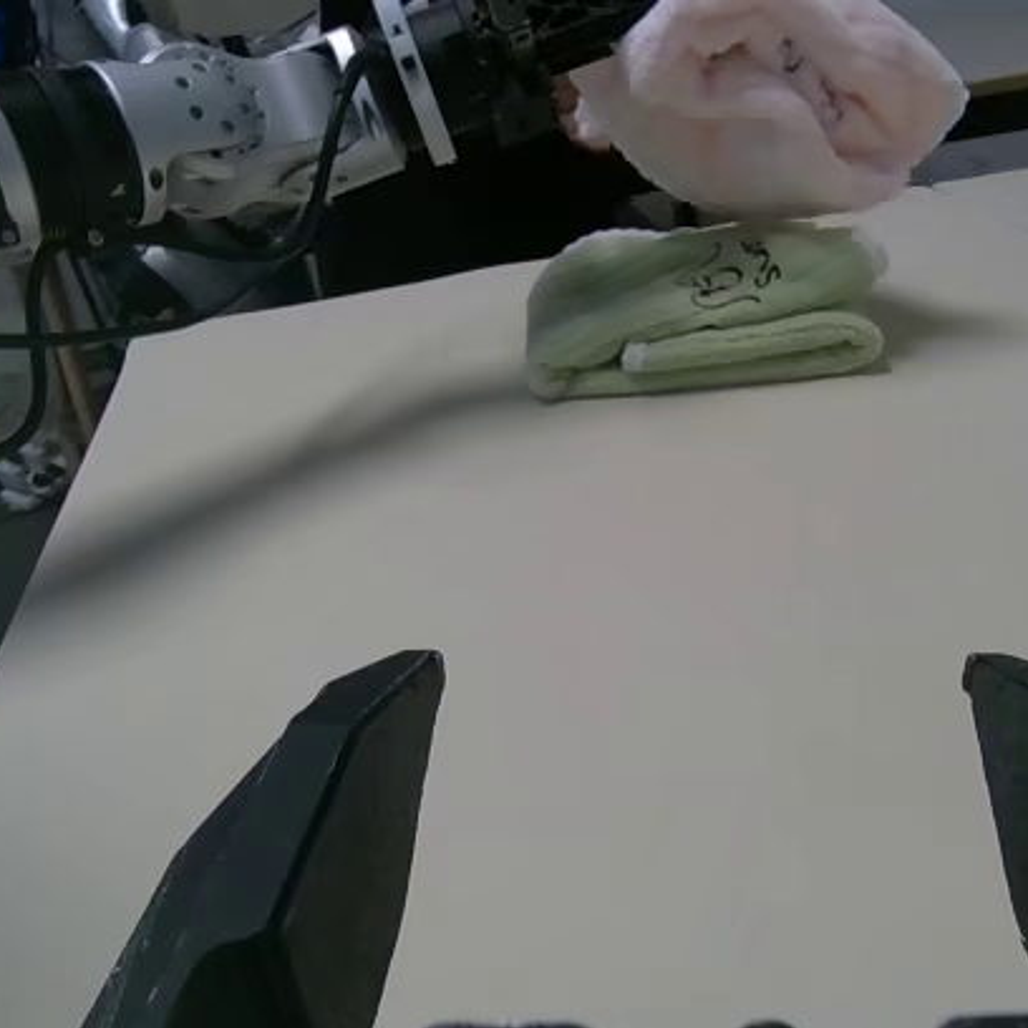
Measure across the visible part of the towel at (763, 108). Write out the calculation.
Actual size ≈ 17.0 cm
Opposite edges: (578, 108), (963, 108)
Size in the image = 963 − 578 = 385 px
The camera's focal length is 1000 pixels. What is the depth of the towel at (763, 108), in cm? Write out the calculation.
Depth = focal length × actual size ÷ size in the image = 1000 × 17.0 ÷ 385 = 44.2 cm
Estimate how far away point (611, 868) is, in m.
0.24
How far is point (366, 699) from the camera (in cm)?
10.6
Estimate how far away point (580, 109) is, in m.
0.44
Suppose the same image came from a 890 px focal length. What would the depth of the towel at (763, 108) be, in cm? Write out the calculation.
Depth = focal length × actual size ÷ size in the image = 890 × 17.0 ÷ 385 = 39.3 cm
